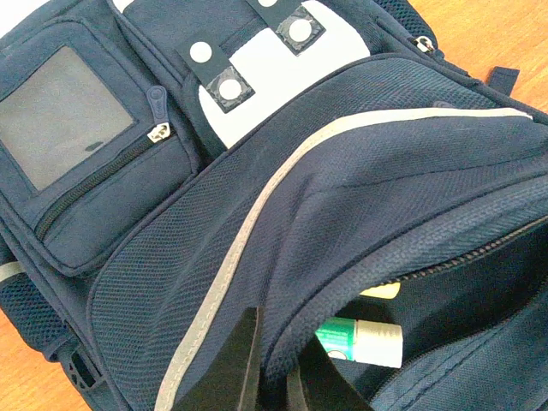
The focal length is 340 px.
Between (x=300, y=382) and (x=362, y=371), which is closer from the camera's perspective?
(x=300, y=382)

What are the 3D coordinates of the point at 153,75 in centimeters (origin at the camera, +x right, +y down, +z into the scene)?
(-9.5, -10.7, 26.9)

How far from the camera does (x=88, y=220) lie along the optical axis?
0.813 ft

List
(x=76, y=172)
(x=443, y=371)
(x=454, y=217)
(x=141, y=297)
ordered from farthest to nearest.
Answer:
(x=76, y=172)
(x=141, y=297)
(x=443, y=371)
(x=454, y=217)

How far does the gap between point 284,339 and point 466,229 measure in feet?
0.165

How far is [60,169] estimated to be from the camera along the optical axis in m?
0.251

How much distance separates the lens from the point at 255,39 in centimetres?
25.6

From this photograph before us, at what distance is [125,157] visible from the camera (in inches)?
9.97

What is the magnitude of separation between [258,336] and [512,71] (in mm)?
415

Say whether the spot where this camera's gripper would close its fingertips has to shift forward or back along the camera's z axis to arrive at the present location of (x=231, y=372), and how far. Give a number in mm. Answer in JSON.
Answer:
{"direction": "back", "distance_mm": 35}

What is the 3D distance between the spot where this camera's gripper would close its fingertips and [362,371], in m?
0.105

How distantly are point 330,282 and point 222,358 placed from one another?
28 mm

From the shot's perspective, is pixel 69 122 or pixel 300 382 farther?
pixel 69 122

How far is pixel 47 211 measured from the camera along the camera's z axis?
247 mm

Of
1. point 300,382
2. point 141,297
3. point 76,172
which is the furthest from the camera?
point 76,172

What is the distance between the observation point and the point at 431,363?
0.163m

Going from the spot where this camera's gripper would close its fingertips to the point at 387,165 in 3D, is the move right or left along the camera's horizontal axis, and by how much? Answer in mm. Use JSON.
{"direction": "right", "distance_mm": 39}

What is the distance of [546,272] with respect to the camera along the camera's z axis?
16.6 cm

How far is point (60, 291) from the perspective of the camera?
256 mm

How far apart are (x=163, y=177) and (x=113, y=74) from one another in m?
0.093

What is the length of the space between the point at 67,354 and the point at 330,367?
27.4 cm

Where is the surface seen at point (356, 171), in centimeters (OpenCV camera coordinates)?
(2.9, -1.2, 11.3)

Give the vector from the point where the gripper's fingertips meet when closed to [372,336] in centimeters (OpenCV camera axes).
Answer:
(4.8, 2.8, 6.7)

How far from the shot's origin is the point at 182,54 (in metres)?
0.258

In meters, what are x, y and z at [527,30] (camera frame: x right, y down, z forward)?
(0.290, -0.199, 0.374)

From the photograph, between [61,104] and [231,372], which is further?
[61,104]

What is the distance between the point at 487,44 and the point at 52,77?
434 millimetres
